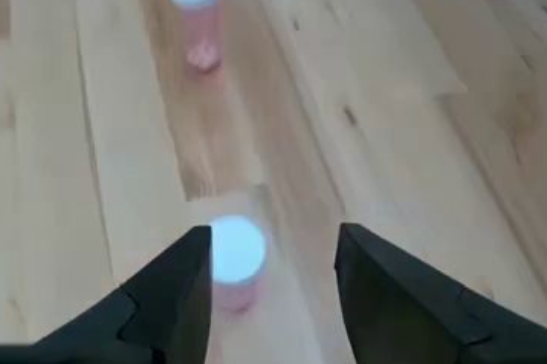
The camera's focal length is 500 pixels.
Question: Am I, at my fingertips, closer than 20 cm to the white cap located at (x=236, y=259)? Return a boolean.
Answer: true

